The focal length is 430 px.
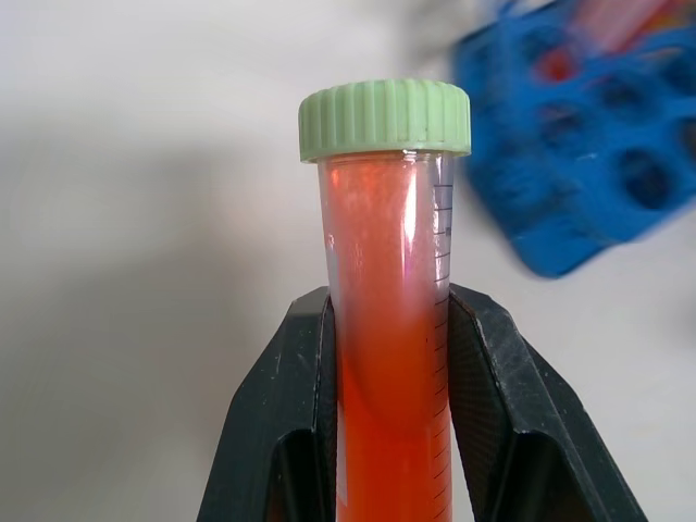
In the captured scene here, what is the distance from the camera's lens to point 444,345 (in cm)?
8.6

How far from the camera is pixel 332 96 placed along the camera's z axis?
0.08 metres

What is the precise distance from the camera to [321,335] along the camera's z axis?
0.08 metres

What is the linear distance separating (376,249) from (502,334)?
0.03 m

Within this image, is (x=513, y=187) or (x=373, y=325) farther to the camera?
(x=513, y=187)

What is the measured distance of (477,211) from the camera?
0.21 meters

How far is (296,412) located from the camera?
2.37 inches

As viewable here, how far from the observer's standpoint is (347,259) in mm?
82

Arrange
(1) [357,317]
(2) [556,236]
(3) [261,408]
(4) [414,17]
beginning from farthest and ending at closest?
1. (4) [414,17]
2. (2) [556,236]
3. (1) [357,317]
4. (3) [261,408]

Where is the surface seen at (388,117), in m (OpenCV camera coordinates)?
(0.006, -0.025, 0.074)

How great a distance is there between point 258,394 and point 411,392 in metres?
0.03

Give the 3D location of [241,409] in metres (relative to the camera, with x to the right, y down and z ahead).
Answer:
(-0.016, 0.022, 0.062)

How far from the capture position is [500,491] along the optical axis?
0.06m

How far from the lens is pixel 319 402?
0.204 feet

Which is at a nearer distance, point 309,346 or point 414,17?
point 309,346

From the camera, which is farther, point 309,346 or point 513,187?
point 513,187

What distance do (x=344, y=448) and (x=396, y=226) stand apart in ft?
0.16

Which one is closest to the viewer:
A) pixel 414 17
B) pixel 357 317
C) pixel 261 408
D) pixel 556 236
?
pixel 261 408

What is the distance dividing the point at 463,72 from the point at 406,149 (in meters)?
0.17

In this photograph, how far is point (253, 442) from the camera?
5.8cm

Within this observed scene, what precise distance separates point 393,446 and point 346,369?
1.8 cm

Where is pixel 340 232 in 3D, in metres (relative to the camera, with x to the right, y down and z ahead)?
(-0.002, -0.006, 0.083)
